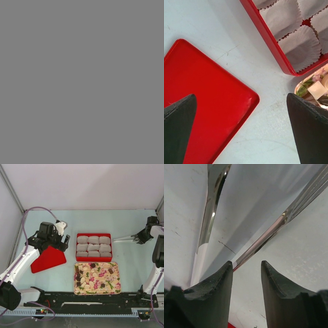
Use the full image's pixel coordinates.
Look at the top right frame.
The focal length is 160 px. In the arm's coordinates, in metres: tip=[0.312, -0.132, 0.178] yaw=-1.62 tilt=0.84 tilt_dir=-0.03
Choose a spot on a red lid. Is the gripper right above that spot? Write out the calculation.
Red lid: at (196, 73)
Spot straight below the gripper: (243, 82)
Error right in the picture ≈ -0.093 m
Error up in the picture ≈ 0.016 m
Picture right, in the arm's axes = (cos(yaw), sin(yaw)) = (cos(-1.62), sin(-1.62)) = (-0.049, -0.999)
Picture up, in the arm's axes = (-sin(yaw), cos(yaw)) = (0.999, -0.049)
Move = error right * picture right + error up * picture up = -0.093 * (-0.049, -0.999) + 0.016 * (0.999, -0.049) = (0.021, 0.092) m
New position = tip + move = (0.312, -0.132) + (0.021, 0.092) = (0.333, -0.040) m
Distance to move = sqrt(0.021^2 + 0.092^2) = 0.094 m
Lined up (within 0.02 m)? 0.094 >= 0.02, so no
